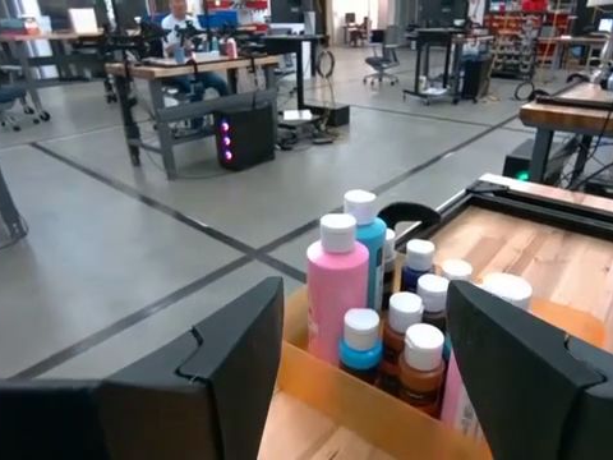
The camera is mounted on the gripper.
What distance is the surface at (95, 249) from the camera at? ~2.36 m
For this image, determine the depth of the surface at (572, 151). ~1.89 m
How far is it from the surface at (572, 151) over to the surface at (95, 249)? ~2.53 m
what is distance between the surface at (539, 427) and the surface at (22, 106) ~6.38 m
